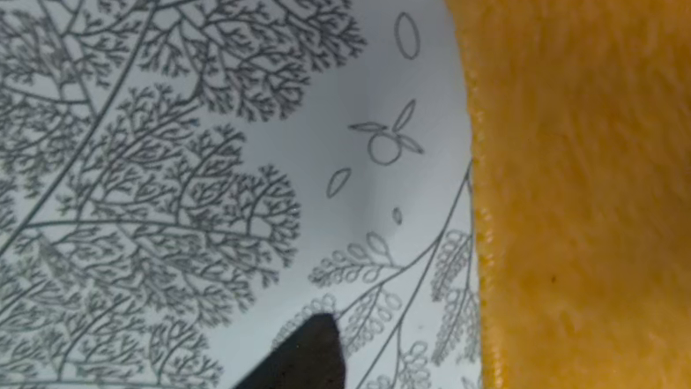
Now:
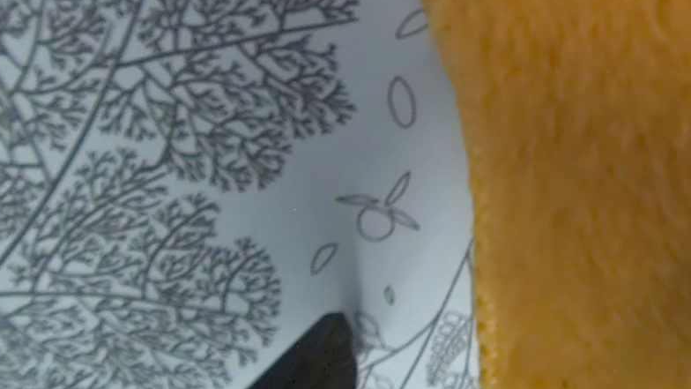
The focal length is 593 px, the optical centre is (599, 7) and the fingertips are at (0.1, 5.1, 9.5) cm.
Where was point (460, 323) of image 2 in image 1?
[461, 241]
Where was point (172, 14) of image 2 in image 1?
out of view
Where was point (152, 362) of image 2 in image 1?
[183, 284]
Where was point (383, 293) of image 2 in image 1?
[392, 214]
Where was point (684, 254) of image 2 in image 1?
[656, 155]
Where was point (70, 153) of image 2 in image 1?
[114, 89]
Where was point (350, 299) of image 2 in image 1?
[361, 221]
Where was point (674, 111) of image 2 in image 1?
[643, 25]
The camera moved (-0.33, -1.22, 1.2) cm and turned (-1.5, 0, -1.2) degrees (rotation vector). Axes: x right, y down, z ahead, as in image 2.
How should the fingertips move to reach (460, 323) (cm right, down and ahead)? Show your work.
Match in image 1: (461, 241)
Lens distortion: small
Without the rotation = (461, 241) rotated by (1.5, 0, 1.2) degrees = (458, 220)
Disparity in y = 220 - 323 = -103 px
Pixels from centre = 220 - 7 = 213 px
Depth = (focal length × move down - pixels from centre × move ahead) / disparity = (593 × (-1.22) - 213 × 1.2) / (-103) = (-723.46 - 255.6) / (-103) = -979.06 / (-103) = 9.5 cm
Right of the camera ≈ -2.2 cm
Down from the camera ≈ 4.7 cm
Offset = (right, down, depth) - fingertips = (-2.2, 4.7, 9.5) - (0.1, 5.1, 9.5) = (-2.3, -0.4, 0.0) cm
If I closed now, would that point be between the fingertips? maybe
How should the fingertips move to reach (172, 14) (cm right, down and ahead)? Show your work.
Match in image 1: out of view, so can't triangulate
Estimated depth ≈ 8.6 cm
Right of the camera = (x - centre x) × depth / focal length = (172 - 599) × 8.6 / 593 = -6.2 cm
Down from the camera = (y - centre y) × depth / focal length = (14 - 7) × 8.6 / 593 = 0.1 cm
Offset = (right, down, depth) - fingertips = (-6.2, 0.1, 8.6) - (0.1, 5.1, 9.5) = (-6.3, -5.0, -0.9) cm
If I closed now, would that point be between the fingertips? no
